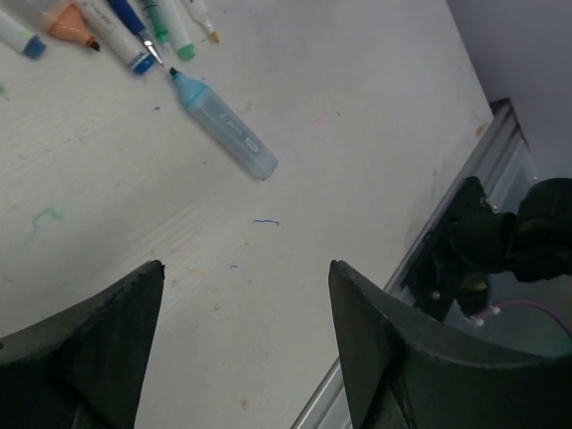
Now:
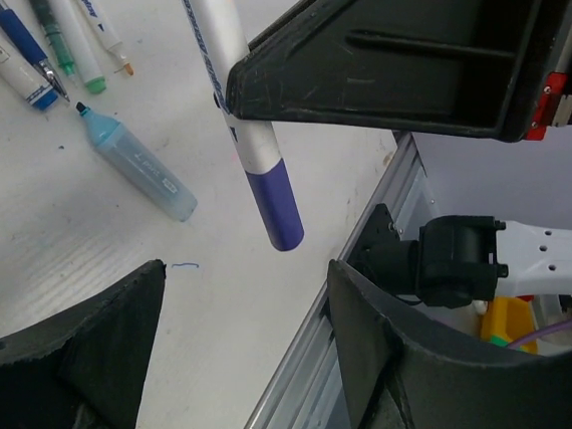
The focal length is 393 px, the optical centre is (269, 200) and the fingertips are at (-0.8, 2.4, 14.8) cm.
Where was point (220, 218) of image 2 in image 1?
[299, 180]
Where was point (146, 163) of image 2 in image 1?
[229, 123]
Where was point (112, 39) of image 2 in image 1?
[200, 10]
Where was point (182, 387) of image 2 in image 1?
[261, 335]
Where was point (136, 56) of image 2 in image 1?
[222, 25]
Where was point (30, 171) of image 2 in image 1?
[131, 128]
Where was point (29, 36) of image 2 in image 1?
[130, 10]
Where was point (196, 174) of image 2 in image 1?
[277, 135]
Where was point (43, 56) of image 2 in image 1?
[142, 27]
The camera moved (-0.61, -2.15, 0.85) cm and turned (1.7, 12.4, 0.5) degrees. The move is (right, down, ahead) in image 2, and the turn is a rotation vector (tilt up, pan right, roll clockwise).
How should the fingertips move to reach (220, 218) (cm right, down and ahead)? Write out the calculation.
In image 1: (299, 180)
Lens distortion: small
Corrected for the turn = (299, 180) rotated by (-1.7, -12.4, -0.5) degrees = (213, 192)
Shift in y = 192 − 218 = -26 px
Pixels from centre = 192 − 200 = -8 px
Depth = (focal length × move down − pixels from centre × move ahead) / shift = (393 × (-2.15) − (-8) × 0.85) / (-26) = (-844.95 − (-6.8)) / (-26) = -838.15 / (-26) = 32.2 cm
Right of the camera = (x − centre x) × depth / focal length = (220 − 269) × 32.2 / 393 = -4.0 cm
Down from the camera = (y − centre y) × depth / focal length = (218 − 200) × 32.2 / 393 = 1.5 cm
From the fingertips = (right, down, depth) − fingertips = (-4.0, 1.5, 32.2) − (-0.8, 2.4, 14.8) = (-3.2, -0.9, 17.4) cm
Between the fingers? no
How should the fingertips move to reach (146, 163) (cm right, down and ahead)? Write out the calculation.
In image 1: (229, 123)
Lens distortion: small
Corrected for the turn = (229, 123) rotated by (-1.7, -12.4, -0.5) degrees = (140, 132)
Shift in y = 132 − 163 = -31 px
Pixels from centre = 132 − 200 = -68 px
Depth = (focal length × move down − pixels from centre × move ahead) / shift = (393 × (-2.15) − (-68) × 0.85) / (-31) = (-844.95 − (-57.8)) / (-31) = -787.15 / (-31) = 25.4 cm
Right of the camera = (x − centre x) × depth / focal length = (146 − 269) × 25.4 / 393 = -7.9 cm
Down from the camera = (y − centre y) × depth / focal length = (163 − 200) × 25.4 / 393 = -2.4 cm
From the fingertips = (right, down, depth) − fingertips = (-7.9, -2.4, 25.4) − (-0.8, 2.4, 14.8) = (-7.1, -4.8, 10.6) cm
Between the fingers? no
